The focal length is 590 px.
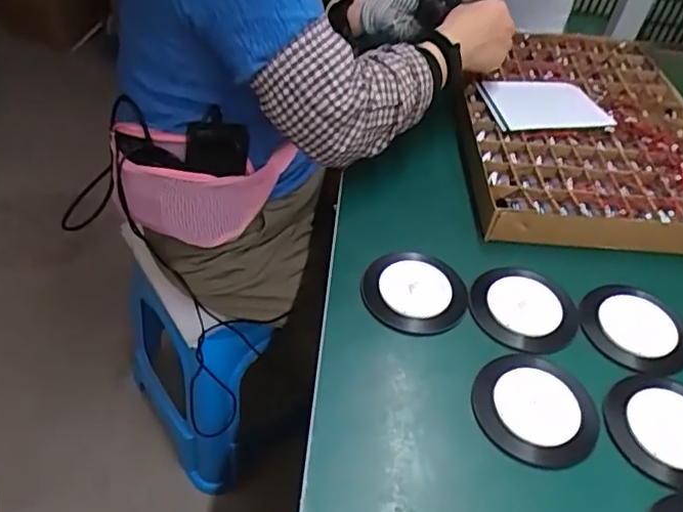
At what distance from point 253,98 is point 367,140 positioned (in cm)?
13.1

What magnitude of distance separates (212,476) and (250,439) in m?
0.132

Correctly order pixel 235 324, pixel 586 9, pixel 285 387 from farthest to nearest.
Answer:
pixel 586 9 > pixel 285 387 > pixel 235 324

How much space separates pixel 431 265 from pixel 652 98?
1.492ft

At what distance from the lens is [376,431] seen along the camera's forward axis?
474mm

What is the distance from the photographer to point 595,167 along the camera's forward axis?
69.2 cm

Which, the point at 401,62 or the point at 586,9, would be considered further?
the point at 586,9

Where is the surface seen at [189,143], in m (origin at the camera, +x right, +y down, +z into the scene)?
(-0.187, -0.138, 0.717)

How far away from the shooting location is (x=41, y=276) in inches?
60.02

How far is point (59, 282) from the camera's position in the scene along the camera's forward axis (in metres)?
1.533

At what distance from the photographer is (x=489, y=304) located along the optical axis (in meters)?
0.575

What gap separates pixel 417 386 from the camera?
1.660ft

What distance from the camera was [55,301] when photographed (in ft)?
5.098

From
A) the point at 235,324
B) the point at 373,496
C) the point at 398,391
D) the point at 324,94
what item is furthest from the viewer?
the point at 235,324

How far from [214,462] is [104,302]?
2.033 ft

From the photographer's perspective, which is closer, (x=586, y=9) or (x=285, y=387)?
(x=285, y=387)

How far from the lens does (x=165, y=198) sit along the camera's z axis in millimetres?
732

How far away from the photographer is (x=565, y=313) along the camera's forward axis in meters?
0.568

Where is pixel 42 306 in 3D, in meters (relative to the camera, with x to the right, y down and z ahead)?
(-0.808, 0.137, 1.552)

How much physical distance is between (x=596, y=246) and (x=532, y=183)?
9.3cm

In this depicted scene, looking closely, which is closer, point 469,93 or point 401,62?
point 401,62

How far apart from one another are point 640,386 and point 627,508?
11.0 cm

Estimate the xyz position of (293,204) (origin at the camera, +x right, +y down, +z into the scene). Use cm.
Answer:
(-6.8, -7.3, 82.5)
